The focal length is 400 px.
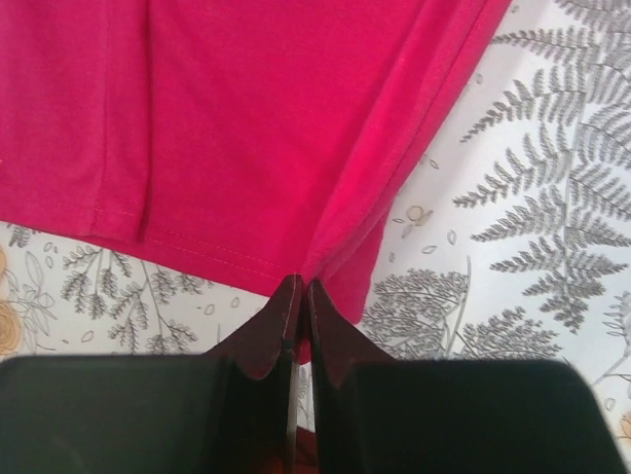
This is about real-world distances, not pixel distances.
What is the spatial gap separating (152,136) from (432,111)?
13.2 centimetres

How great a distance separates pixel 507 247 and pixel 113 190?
0.648ft

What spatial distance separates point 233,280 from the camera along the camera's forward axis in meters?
0.21

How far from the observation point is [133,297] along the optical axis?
21.9 cm

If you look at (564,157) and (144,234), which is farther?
(144,234)

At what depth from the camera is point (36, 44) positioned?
0.19m

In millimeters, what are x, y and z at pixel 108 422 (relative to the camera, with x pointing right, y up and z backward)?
(-16, -14, -30)

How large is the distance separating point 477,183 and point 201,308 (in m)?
0.15

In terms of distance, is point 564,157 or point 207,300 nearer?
point 564,157

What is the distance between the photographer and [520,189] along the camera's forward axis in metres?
0.19

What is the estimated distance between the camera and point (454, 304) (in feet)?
0.67

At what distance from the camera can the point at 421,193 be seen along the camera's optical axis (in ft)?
0.64

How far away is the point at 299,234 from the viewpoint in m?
0.20

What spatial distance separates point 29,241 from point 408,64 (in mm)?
217

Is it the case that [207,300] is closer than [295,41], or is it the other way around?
[295,41]

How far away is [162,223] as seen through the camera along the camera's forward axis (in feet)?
0.67

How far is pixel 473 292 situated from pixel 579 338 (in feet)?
0.19

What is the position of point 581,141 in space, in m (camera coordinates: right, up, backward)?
(0.120, 0.043, -0.183)

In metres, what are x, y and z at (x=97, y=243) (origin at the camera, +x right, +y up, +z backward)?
(-0.116, -0.003, -0.209)

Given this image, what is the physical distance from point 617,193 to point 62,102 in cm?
27.0

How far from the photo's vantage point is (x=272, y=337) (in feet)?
0.29
